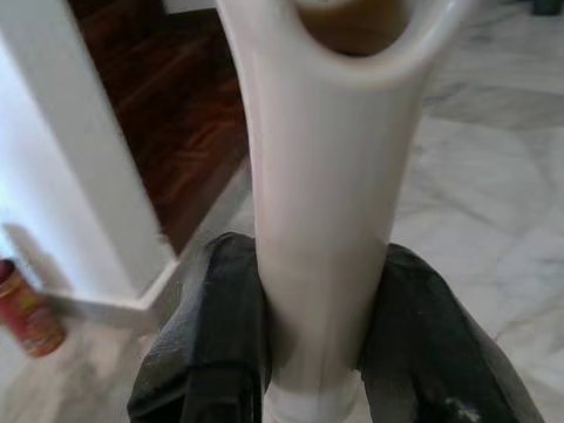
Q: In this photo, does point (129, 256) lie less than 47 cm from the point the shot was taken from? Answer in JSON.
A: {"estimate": false}
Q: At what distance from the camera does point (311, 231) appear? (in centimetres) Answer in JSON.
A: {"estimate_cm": 6.6}
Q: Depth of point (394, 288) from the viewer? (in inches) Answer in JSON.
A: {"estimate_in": 3.1}
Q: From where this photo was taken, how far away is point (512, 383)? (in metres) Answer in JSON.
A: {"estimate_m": 0.065}
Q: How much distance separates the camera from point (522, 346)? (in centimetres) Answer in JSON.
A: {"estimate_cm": 89.7}
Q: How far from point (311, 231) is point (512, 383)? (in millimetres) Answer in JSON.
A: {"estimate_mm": 35}
